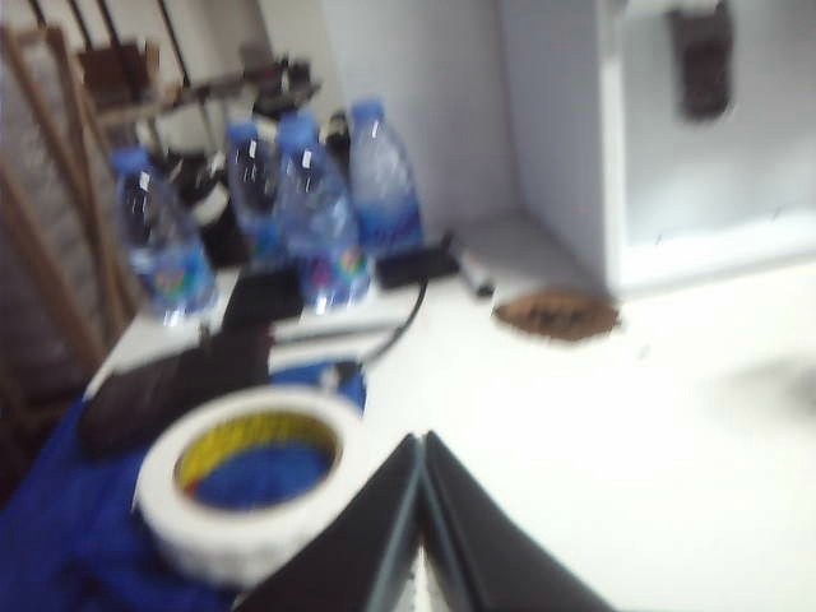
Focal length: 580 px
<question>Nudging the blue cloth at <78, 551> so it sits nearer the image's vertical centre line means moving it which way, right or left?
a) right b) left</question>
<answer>a) right</answer>
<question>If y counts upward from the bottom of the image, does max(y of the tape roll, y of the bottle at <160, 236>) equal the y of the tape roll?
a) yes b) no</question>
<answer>b) no</answer>
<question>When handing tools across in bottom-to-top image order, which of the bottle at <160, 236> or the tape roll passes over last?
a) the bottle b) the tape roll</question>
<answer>a) the bottle</answer>
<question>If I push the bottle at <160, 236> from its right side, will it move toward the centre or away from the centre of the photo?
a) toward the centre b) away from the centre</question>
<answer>b) away from the centre</answer>
